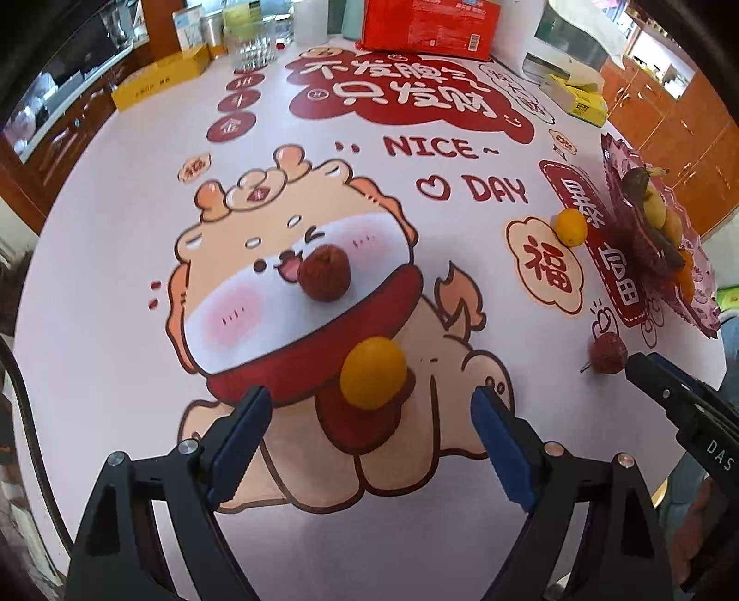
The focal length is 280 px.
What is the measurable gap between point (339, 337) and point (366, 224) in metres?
0.082

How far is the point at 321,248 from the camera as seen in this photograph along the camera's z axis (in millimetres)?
151

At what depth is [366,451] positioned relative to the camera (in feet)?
0.461

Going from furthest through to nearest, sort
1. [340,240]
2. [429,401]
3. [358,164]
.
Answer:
[358,164], [340,240], [429,401]

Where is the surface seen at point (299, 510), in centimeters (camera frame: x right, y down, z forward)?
(-3.7, 10.7, 12.5)

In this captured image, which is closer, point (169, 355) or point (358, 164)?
point (169, 355)

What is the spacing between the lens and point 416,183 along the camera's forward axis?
0.686 ft

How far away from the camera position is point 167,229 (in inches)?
6.97

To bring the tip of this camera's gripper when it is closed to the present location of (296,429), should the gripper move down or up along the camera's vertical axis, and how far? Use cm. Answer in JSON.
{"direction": "down", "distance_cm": 2.8}

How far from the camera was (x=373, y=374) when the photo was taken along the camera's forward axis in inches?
5.11

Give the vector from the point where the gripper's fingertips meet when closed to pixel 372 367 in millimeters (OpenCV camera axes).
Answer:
(2, -10, 0)

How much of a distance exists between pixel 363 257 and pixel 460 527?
18.1 centimetres

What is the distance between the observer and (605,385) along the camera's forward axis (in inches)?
6.45

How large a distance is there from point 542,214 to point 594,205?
11.5 cm

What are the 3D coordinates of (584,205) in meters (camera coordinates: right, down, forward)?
(0.247, -0.124, 0.235)

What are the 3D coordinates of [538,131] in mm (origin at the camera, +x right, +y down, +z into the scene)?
(238, -255, 282)

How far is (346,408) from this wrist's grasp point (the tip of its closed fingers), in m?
0.026

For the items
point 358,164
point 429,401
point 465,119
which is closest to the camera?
point 429,401

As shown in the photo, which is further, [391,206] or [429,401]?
[391,206]

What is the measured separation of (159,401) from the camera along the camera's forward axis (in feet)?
0.445

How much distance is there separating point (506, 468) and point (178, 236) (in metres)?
0.240

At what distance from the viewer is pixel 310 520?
0.404 ft

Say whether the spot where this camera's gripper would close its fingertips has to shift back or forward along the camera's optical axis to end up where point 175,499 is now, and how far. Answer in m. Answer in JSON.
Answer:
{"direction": "back", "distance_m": 0.083}

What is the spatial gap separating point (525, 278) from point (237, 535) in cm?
25.7

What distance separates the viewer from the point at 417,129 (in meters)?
0.239

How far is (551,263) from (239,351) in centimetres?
23.8
